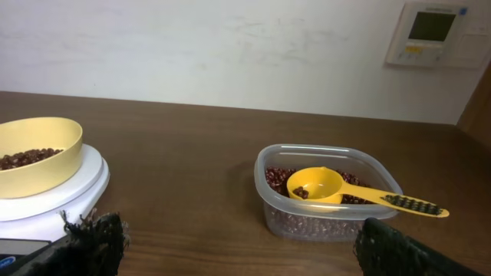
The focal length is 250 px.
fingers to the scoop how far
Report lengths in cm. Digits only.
24.0

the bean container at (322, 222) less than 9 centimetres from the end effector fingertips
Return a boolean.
False

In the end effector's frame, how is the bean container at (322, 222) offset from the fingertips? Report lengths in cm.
right: 8.3; down: 12.1; forward: 13.1

